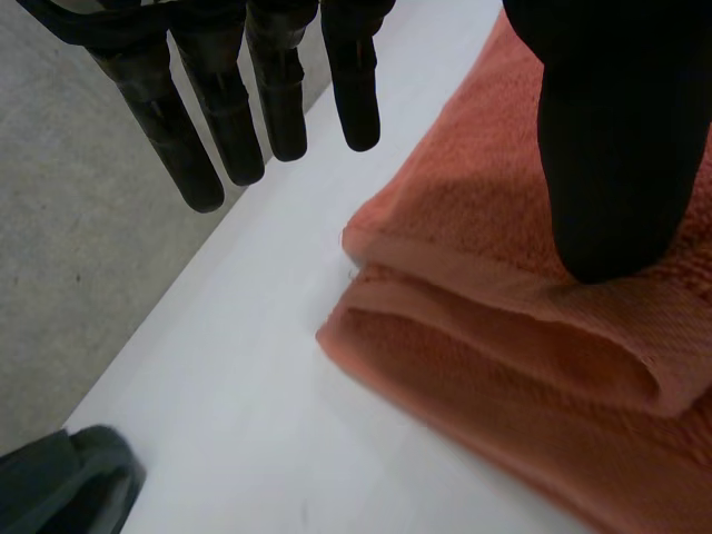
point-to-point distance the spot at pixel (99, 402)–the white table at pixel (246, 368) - 339 mm
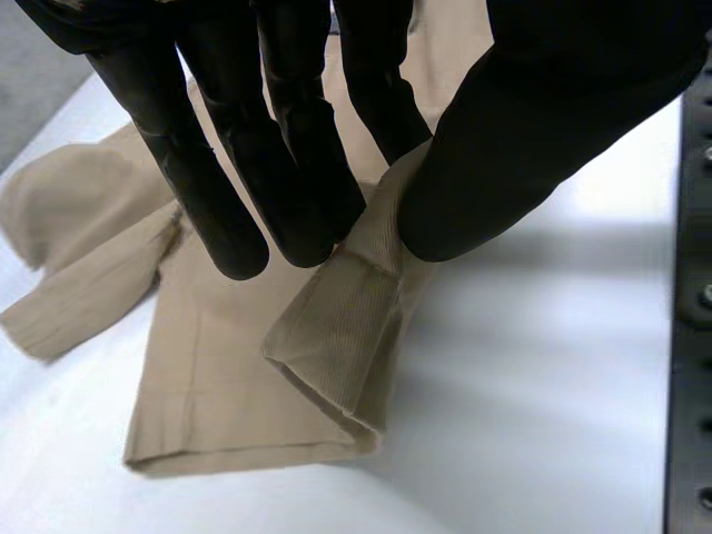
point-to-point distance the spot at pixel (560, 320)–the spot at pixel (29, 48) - 920 mm
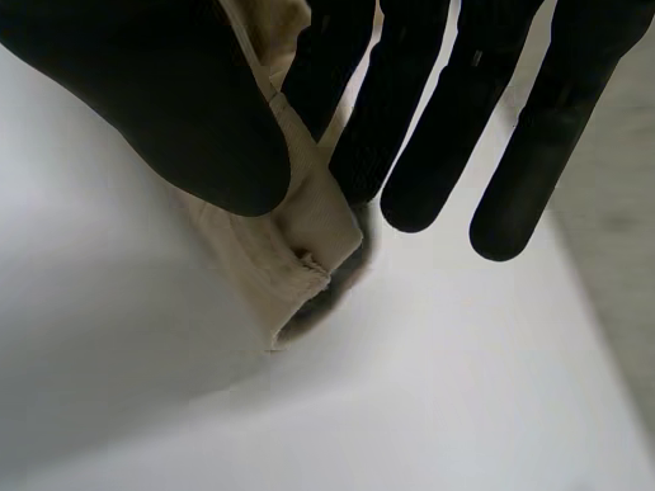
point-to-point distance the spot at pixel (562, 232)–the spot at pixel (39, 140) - 596 mm
